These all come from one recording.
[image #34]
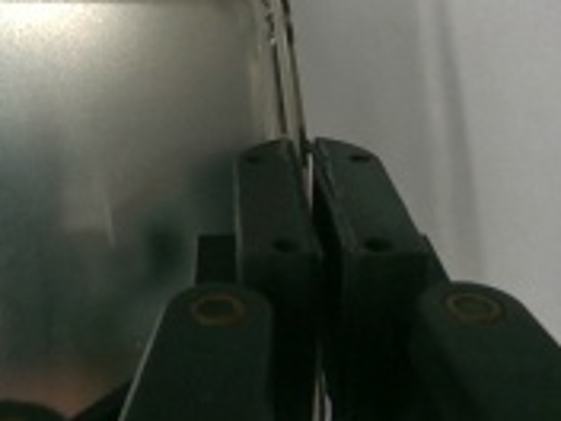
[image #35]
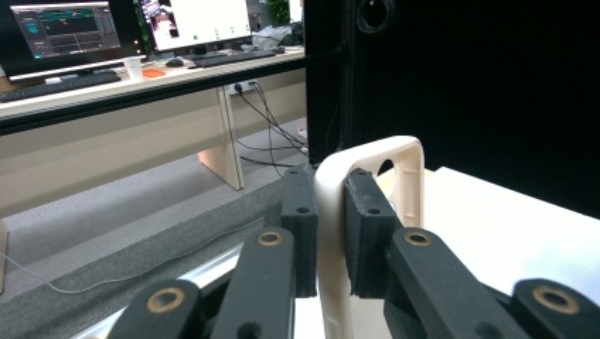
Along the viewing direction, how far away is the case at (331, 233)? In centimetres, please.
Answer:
9.5cm
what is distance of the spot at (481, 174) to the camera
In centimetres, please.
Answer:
120.0cm
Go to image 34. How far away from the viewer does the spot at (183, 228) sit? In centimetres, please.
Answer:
13.0cm
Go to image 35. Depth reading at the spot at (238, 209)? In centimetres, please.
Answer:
175.9cm
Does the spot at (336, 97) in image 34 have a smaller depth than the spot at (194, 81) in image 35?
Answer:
Yes
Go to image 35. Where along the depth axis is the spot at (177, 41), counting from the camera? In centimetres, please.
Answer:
173.4cm
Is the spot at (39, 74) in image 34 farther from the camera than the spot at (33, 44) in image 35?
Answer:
No
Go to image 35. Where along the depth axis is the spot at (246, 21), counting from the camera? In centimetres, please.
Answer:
193.6cm
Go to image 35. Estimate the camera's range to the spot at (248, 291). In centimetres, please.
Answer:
5.4cm
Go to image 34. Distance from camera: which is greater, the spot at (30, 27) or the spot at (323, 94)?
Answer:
The spot at (323, 94)
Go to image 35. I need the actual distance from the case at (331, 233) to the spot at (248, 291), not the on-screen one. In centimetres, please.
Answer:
4.5cm
